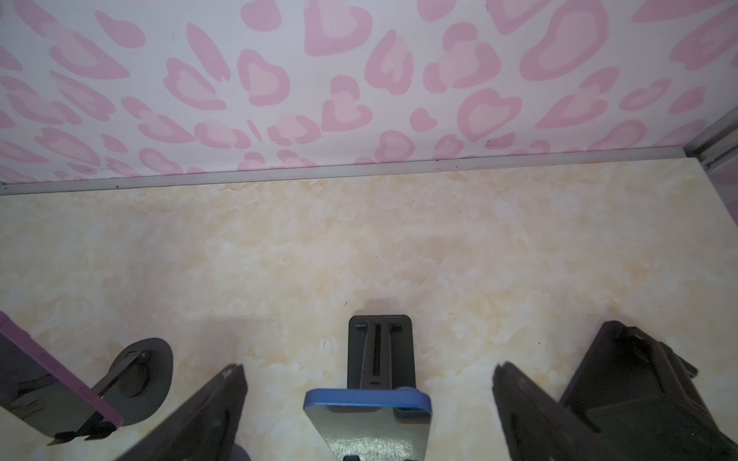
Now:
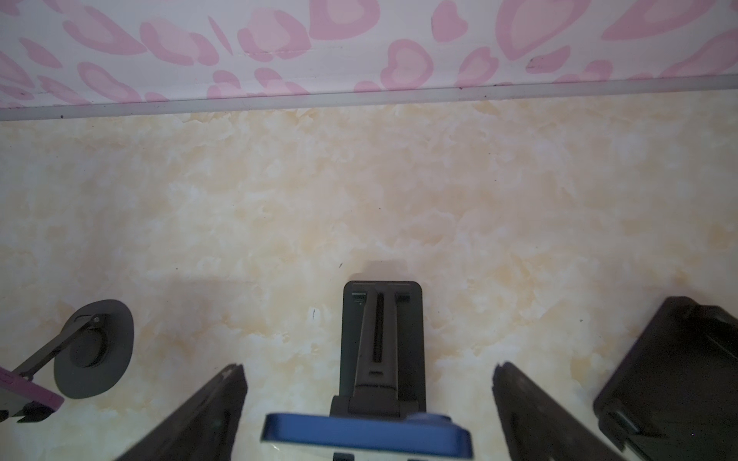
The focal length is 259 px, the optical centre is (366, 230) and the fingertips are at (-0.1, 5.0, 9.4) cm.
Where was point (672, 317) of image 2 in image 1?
[608, 338]
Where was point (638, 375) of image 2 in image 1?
[585, 386]
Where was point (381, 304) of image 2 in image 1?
[378, 333]
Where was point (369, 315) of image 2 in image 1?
[370, 342]
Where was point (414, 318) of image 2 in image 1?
[406, 345]
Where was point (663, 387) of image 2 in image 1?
[605, 395]
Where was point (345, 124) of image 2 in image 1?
[348, 190]
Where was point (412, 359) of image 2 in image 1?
[405, 379]
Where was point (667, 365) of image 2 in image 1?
[606, 376]
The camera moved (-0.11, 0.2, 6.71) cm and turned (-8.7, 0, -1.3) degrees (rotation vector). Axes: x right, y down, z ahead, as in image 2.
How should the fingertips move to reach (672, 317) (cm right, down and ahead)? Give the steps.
Same point in image 1: (608, 338)
Lens distortion: small
Corrected for the turn = (608, 338) rotated by (8.7, 0, 1.3) degrees = (594, 299)
Parallax in x = 594 - 672 = -78 px
Pixels from centre = 594 - 366 = 228 px
Depth = (focal length · move right - pixels from centre · move ahead) / parallax = (259 · (-0.11) - 228 · 6.71) / (-78) = (-28.49 - 1529.88) / (-78) = -1558.37 / (-78) = 20.0 cm
Right of the camera ≈ 23.8 cm
Down from the camera ≈ 6.3 cm
From the fingertips = (right, down, depth) - fingertips = (23.8, 6.3, 20.0) - (-0.1, 5.0, 9.4) = (23.9, 1.3, 10.6) cm
Between the fingers? no
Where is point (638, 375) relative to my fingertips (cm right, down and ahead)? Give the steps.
Same point in image 1: (585, 386)
Lens distortion: small
Corrected for the turn = (585, 386) rotated by (8.7, 0, 1.3) degrees = (566, 341)
Parallax in x = 566 - 638 = -72 px
Pixels from centre = 566 - 366 = 200 px
Depth = (focal length · move right - pixels from centre · move ahead) / parallax = (259 · (-0.11) - 200 · 6.71) / (-72) = (-28.49 - 1342) / (-72) = -1370.49 / (-72) = 19.0 cm
Right of the camera ≈ 20.0 cm
Down from the camera ≈ 10.0 cm
From the fingertips = (right, down, depth) - fingertips = (20.0, 10.0, 19.0) - (-0.1, 5.0, 9.4) = (20.1, 5.0, 9.6) cm
Between the fingers? no
